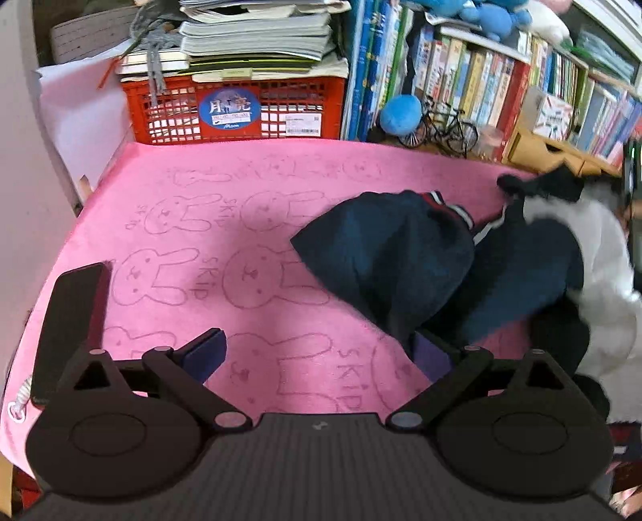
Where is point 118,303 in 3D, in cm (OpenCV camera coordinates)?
(-19.4, 4.1, 24.0)

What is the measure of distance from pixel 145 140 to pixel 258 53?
262 mm

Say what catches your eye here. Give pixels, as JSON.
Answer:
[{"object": "navy-and-white jacket", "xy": [401, 257]}]

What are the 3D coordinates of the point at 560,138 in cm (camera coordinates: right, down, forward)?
(53.0, -26.8, 46.0)

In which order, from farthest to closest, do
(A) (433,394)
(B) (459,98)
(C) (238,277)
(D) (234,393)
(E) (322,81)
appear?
(B) (459,98) > (E) (322,81) > (C) (238,277) > (D) (234,393) > (A) (433,394)

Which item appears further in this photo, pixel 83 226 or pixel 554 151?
pixel 554 151

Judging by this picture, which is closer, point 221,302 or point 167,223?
point 221,302

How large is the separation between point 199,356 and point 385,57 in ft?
1.562

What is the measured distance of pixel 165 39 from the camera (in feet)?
1.079

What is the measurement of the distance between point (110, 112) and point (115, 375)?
464 mm

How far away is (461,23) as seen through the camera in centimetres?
34.3

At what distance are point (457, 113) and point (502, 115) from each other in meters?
0.108

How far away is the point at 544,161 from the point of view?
490 mm

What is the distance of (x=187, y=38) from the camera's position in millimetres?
290

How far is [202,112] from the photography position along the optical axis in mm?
417

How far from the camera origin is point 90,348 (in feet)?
0.634

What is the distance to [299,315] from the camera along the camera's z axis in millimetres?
251

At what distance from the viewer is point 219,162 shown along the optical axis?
41.0cm
